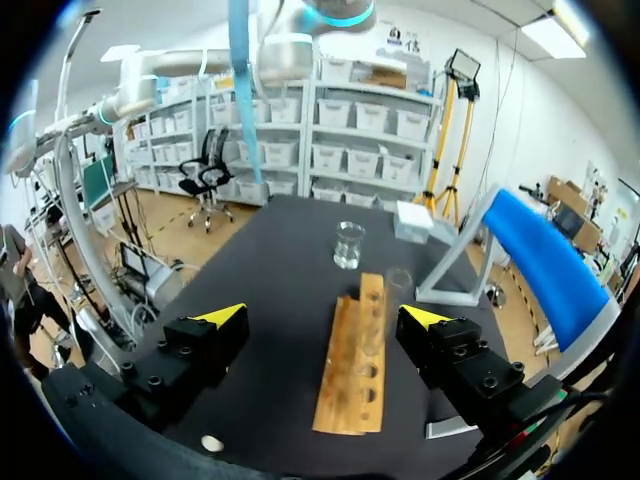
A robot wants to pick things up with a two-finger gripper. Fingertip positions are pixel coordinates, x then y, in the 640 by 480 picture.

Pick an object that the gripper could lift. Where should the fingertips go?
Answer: [[329, 246], [365, 253]]

